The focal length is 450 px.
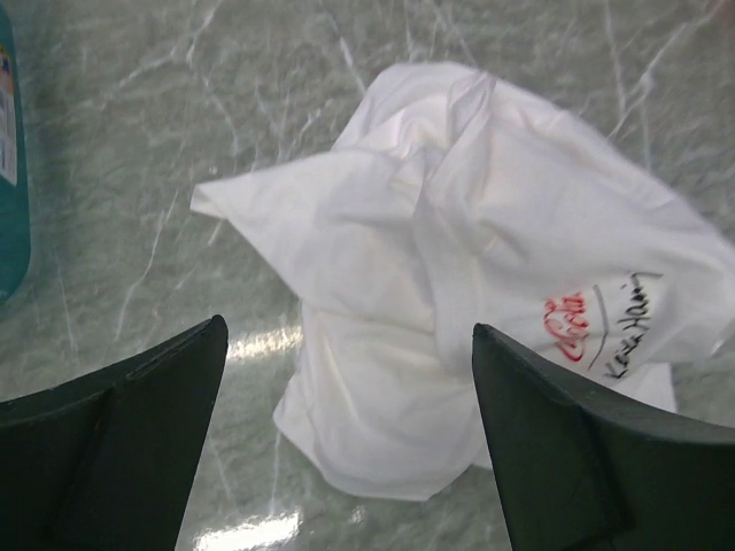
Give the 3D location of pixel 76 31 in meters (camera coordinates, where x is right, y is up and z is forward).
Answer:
(-0.268, 0.228, 0.411)

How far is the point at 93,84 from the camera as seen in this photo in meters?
0.400

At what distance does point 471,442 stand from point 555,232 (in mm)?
188

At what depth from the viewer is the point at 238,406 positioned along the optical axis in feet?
1.129

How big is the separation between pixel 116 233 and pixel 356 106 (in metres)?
0.234

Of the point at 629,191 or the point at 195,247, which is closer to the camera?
the point at 629,191

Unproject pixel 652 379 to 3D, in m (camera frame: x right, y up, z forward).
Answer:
(0.230, -0.081, 0.357)

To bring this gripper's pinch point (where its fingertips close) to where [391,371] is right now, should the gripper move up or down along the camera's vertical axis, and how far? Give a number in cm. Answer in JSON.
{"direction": "down", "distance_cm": 5.1}

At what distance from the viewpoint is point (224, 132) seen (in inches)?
15.50

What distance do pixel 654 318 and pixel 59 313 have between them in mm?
406

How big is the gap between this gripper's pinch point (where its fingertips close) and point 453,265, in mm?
128

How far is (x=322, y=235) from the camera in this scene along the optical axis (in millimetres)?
348

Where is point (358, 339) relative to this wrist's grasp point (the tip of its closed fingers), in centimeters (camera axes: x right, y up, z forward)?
(0.1, -2.8, 19.2)

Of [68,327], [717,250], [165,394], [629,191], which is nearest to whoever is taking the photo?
[165,394]

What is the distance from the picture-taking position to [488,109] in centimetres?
26.5

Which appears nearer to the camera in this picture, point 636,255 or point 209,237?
point 636,255

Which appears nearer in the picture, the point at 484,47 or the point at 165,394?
the point at 165,394

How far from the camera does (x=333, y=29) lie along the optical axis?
0.421 metres

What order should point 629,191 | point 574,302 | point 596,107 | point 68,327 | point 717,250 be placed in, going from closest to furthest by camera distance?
point 717,250, point 574,302, point 629,191, point 68,327, point 596,107

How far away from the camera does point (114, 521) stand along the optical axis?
85mm

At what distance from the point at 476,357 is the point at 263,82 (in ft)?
1.163

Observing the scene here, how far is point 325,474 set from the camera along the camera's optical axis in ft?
1.056

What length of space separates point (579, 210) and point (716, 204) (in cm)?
27.1

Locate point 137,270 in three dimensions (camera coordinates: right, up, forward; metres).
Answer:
(-0.187, 0.007, 0.365)

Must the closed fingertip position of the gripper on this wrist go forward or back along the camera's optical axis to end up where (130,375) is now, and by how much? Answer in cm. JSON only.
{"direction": "back", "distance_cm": 5.4}

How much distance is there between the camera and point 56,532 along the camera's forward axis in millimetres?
73

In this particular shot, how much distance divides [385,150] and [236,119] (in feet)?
0.462
